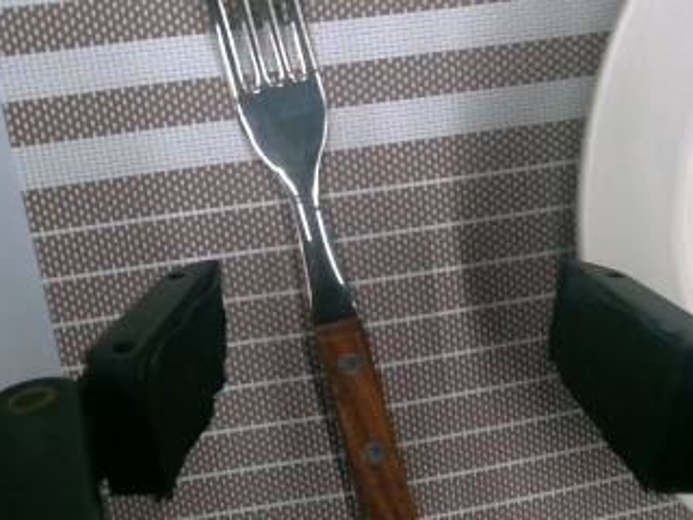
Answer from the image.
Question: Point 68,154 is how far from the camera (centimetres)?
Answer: roughly 12.4 centimetres

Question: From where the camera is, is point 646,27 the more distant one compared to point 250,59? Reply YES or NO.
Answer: NO

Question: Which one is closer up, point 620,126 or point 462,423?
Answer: point 620,126

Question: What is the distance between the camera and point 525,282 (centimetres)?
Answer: roughly 13.9 centimetres

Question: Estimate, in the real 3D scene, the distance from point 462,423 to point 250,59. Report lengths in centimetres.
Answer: roughly 12.1 centimetres

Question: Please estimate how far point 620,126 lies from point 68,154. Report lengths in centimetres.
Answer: roughly 13.6 centimetres

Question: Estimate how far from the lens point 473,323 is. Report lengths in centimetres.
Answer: roughly 13.9 centimetres

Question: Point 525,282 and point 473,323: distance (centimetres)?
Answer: roughly 2.0 centimetres

